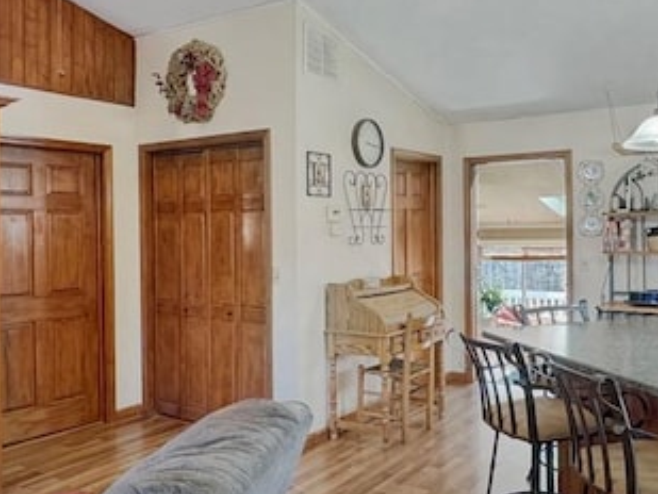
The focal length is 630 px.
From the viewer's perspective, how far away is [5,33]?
4151 mm

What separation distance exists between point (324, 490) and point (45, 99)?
10.1 ft

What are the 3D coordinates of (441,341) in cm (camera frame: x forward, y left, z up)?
(468, -86, -70)

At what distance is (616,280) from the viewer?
497cm

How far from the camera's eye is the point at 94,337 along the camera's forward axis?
4.75 metres

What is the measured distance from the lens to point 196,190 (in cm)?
468

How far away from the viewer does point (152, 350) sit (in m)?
4.94

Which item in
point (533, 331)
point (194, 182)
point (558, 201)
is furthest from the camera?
point (558, 201)

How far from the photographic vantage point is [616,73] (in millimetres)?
4392

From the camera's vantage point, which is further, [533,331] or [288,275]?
[288,275]

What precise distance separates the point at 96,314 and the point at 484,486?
9.73 ft

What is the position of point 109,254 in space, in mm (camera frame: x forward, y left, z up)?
(4723, 1558, -46)

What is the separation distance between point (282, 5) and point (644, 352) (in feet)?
9.66

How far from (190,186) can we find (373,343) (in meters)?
1.82

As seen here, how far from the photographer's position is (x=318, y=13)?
4.10 meters

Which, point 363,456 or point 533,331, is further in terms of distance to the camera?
point 363,456

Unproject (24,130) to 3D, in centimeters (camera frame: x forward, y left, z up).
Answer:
(423, 193, 75)

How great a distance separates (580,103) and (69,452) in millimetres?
4482

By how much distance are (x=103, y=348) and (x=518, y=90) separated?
3669 millimetres

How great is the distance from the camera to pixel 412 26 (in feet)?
13.6

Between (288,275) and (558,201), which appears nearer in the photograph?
(288,275)

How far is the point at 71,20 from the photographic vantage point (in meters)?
4.48

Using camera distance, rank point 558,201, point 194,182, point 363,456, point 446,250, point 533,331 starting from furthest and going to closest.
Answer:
1. point 558,201
2. point 446,250
3. point 194,182
4. point 363,456
5. point 533,331
